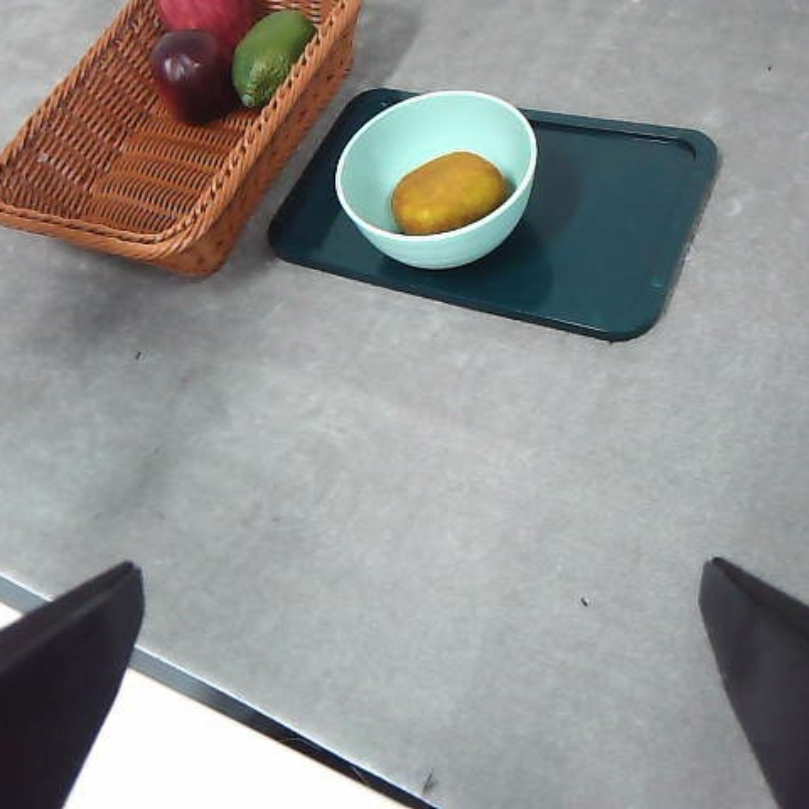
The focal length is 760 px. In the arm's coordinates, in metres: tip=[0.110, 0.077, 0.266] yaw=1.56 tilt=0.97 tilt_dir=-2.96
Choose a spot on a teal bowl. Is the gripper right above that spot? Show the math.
Teal bowl: pixel (432, 125)
Where the gripper would land: (571, 782)
Error right in the picture ≈ -0.045 m
Error up in the picture ≈ 0.369 m
Picture right, in the arm's axes = (cos(yaw), sin(yaw)) = (cos(1.56), sin(1.56)) = (0.011, 1.000)
Picture up, in the arm's axes = (-sin(yaw), cos(yaw)) = (-1.000, 0.011)
Move = error right · picture right + error up · picture up = -0.045 · (0.011, 1.000) + 0.369 · (-1.000, 0.011) = (-0.369, -0.041) m
New position = tip + move = (0.110, 0.077) + (-0.369, -0.041) = (-0.259, 0.036) m
Distance to move = √((-0.369)² + (-0.041)²) = 0.371 m
Lined up (within 0.02 m)? 0.371 ≥ 0.02, so no
